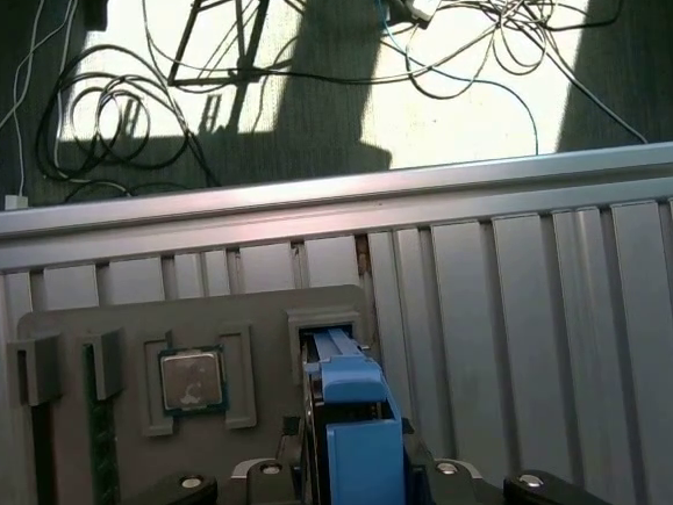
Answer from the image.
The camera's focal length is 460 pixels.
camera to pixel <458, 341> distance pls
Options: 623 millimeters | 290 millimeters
290 millimeters
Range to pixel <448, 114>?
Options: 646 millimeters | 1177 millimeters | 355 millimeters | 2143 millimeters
1177 millimeters
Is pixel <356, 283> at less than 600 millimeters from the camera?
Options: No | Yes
Yes
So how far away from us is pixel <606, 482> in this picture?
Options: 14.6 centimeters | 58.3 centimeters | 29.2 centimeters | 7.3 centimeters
29.2 centimeters
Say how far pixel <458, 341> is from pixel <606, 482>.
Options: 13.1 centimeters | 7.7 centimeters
13.1 centimeters
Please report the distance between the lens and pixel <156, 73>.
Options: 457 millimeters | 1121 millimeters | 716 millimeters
1121 millimeters
